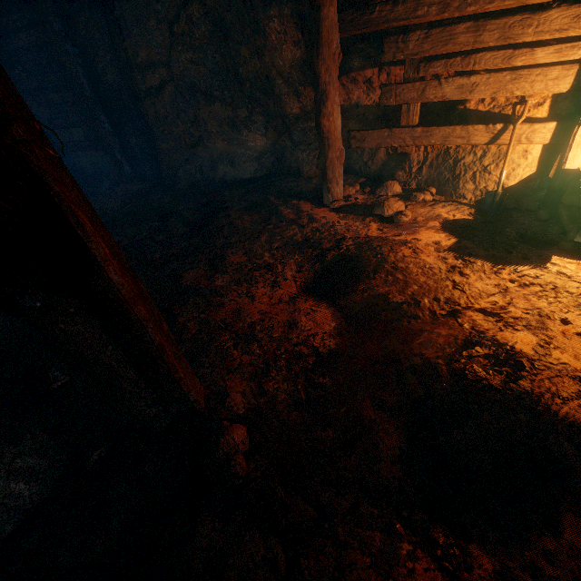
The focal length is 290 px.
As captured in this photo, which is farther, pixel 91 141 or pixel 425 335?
pixel 91 141

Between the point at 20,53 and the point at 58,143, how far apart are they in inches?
74.1

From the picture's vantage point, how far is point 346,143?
5.39 metres

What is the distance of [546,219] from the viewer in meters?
3.55

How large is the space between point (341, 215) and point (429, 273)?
204 centimetres

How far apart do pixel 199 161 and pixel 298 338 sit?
5280mm

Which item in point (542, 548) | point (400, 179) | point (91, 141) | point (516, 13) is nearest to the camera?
point (542, 548)

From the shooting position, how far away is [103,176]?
818 centimetres

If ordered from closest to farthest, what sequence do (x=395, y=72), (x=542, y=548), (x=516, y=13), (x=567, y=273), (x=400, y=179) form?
(x=542, y=548), (x=567, y=273), (x=516, y=13), (x=395, y=72), (x=400, y=179)

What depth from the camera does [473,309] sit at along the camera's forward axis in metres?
2.72

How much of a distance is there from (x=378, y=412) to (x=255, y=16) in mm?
5497

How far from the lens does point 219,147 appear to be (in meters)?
6.20

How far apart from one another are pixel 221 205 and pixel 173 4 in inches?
126

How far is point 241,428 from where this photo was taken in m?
2.09

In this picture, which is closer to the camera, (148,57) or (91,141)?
(148,57)

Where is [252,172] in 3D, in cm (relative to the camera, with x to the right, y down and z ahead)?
(-84, -261, 645)

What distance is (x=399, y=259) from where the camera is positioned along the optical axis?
326cm

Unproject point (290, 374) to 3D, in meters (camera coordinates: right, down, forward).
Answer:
(0.00, 0.74, 2.55)

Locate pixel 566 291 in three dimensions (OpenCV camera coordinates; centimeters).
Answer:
(251, 1, 265)

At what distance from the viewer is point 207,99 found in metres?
5.68

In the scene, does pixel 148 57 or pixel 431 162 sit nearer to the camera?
pixel 431 162

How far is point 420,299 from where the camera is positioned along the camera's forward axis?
2.82 meters

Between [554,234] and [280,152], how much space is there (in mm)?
4765
